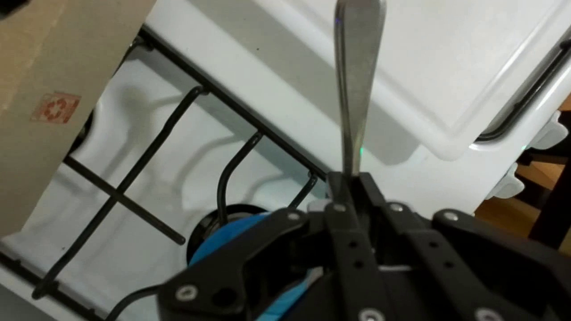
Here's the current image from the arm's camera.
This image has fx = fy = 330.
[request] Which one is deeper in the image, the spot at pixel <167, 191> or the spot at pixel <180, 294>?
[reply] The spot at pixel <167, 191>
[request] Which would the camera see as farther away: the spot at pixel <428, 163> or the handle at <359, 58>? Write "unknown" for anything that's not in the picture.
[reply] The spot at pixel <428, 163>
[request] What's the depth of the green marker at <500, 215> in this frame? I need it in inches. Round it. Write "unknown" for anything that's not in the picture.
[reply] unknown
